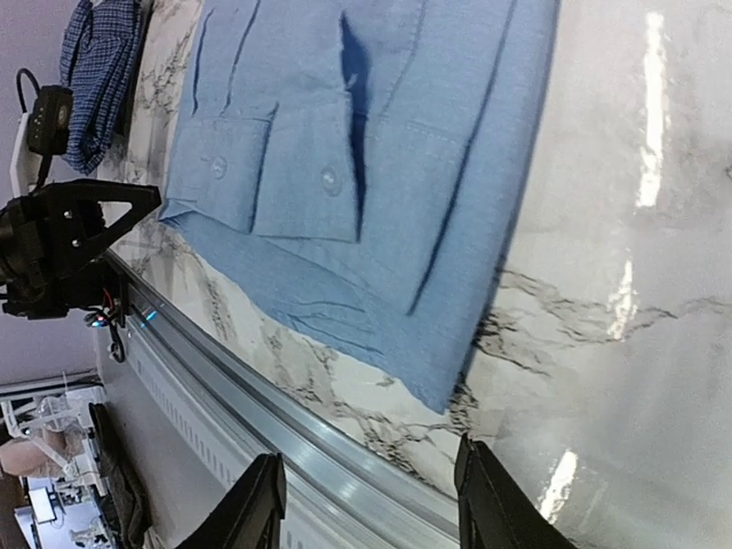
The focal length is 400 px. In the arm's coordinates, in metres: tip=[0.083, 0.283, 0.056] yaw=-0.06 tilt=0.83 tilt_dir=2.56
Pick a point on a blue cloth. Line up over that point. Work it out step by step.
Blue cloth: at (351, 154)
Going straight down, the gripper lands at: (454, 413)
Gap right in the picture ≈ -0.035 m
Gap up in the picture ≈ 0.090 m
Picture right, in the arm's axes = (cos(yaw), sin(yaw)) = (cos(-0.06), sin(-0.06)) = (0.998, -0.060)
Picture up, in the arm's axes = (-sin(yaw), cos(yaw)) = (0.060, 0.998)
Move = gap right · picture right + gap up · picture up = -0.035 · (0.998, -0.060) + 0.090 · (0.060, 0.998) = (-0.030, 0.092) m
New position = tip + move = (0.083, 0.283) + (-0.030, 0.092) = (0.053, 0.375) m
Length of the move = √((-0.030)² + 0.092²) = 0.097 m
Lined up before moving (within 0.02 m)? 0.097 ≥ 0.02, so no
